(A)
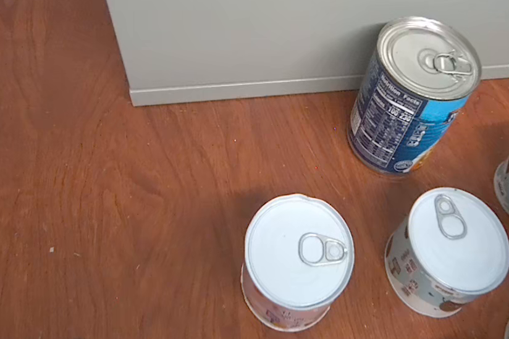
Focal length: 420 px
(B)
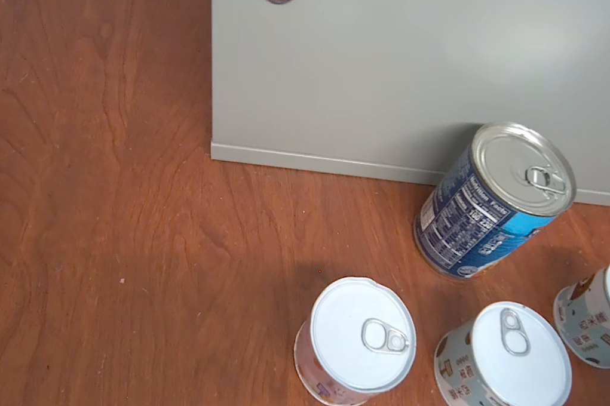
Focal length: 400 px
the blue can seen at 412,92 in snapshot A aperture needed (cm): 8.0
